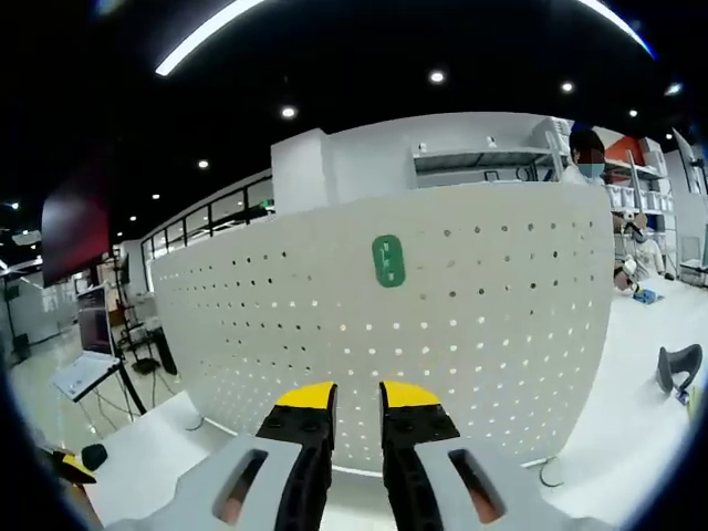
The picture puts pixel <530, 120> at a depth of 1.87 m.
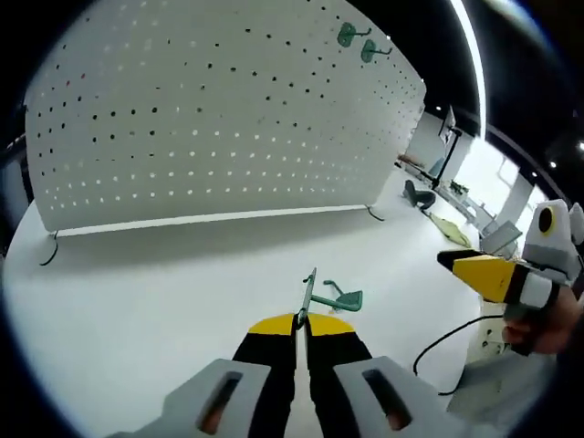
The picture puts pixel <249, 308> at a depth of 0.18 m.
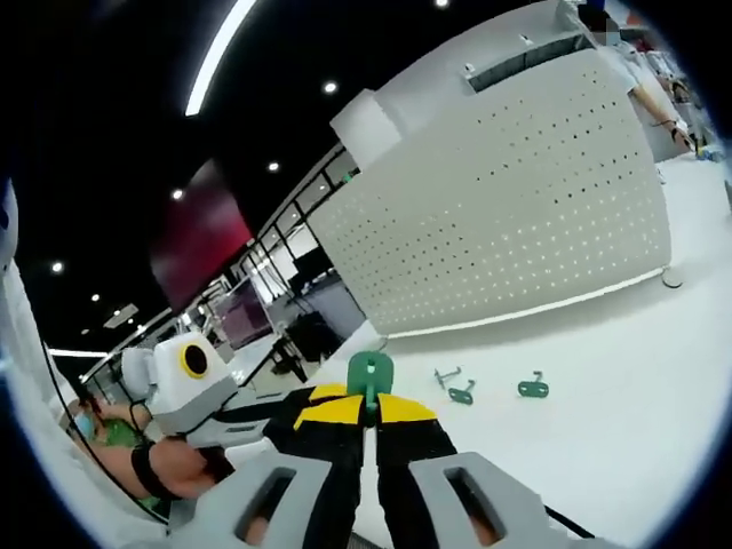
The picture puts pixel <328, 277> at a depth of 2.74 m.
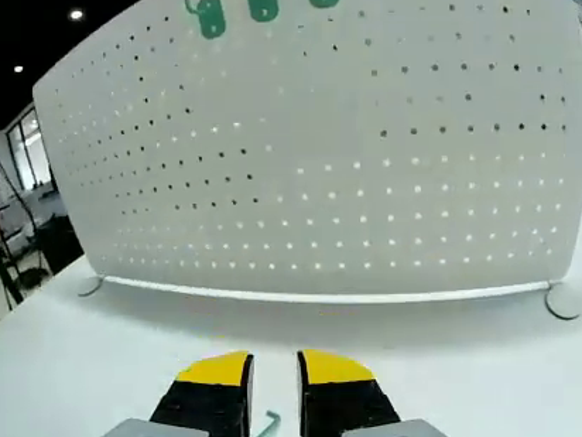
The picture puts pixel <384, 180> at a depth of 0.25 m.
